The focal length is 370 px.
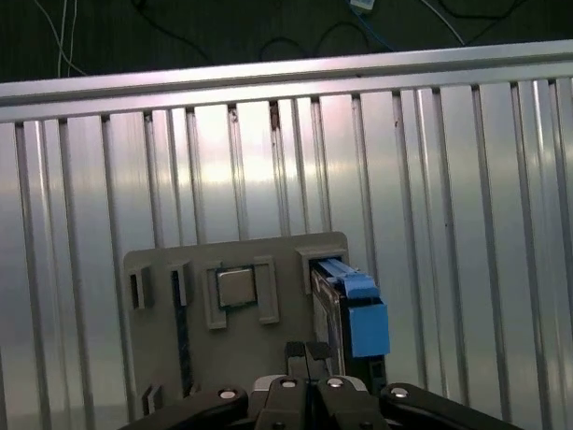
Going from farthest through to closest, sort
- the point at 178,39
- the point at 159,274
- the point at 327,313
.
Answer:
the point at 178,39
the point at 159,274
the point at 327,313

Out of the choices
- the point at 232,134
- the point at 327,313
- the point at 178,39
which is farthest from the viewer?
the point at 178,39

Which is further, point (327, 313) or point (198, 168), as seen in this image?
point (198, 168)

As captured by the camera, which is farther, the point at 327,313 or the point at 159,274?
the point at 159,274

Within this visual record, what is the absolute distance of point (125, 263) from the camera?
336mm

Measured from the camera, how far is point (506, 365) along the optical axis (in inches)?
14.30

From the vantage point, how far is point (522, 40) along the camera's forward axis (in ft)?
4.139

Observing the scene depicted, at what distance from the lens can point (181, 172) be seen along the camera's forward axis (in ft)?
1.147

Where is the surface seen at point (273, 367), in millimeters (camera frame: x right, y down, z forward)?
(-12, 141, 341)

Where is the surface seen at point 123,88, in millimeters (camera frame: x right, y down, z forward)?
(-155, -120, 347)

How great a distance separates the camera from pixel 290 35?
120.4 centimetres

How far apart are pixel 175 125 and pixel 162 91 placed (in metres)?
0.040

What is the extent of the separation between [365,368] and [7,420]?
350 millimetres

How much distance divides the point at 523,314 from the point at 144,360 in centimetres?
36.7

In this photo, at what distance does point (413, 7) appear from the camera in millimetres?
1234

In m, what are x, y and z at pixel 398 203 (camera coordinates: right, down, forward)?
(0.108, -0.011, 0.361)

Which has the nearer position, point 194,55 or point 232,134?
point 232,134

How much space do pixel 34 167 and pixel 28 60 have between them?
43.63 inches

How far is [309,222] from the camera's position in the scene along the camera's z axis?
1.166ft

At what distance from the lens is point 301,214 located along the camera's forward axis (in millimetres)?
356

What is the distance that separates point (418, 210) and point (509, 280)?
0.375ft

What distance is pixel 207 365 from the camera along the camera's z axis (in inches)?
13.36

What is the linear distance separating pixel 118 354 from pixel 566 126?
49.2 centimetres
